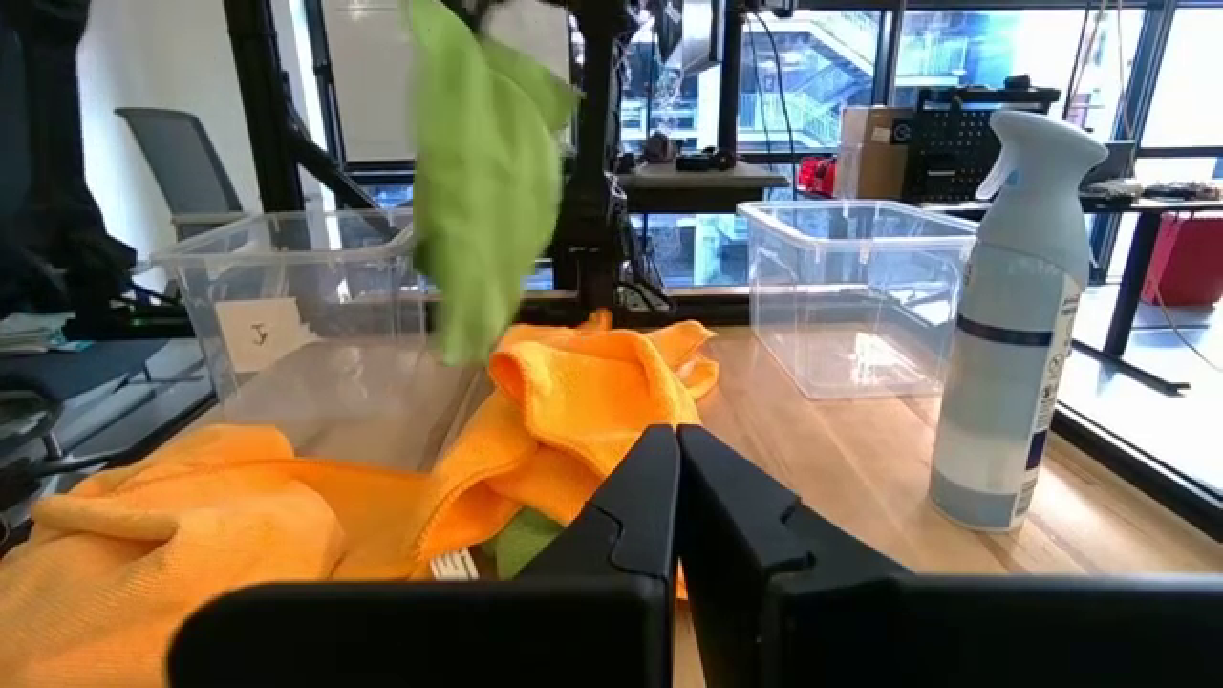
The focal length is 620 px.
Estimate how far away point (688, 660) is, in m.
0.295
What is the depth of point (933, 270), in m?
0.516
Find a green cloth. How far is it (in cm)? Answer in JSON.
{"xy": [532, 528], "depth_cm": 32.3}
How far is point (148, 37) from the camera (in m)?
2.661
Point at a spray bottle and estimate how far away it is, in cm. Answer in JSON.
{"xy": [1025, 276], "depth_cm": 33.0}
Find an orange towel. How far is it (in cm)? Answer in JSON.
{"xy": [222, 516], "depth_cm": 29.7}
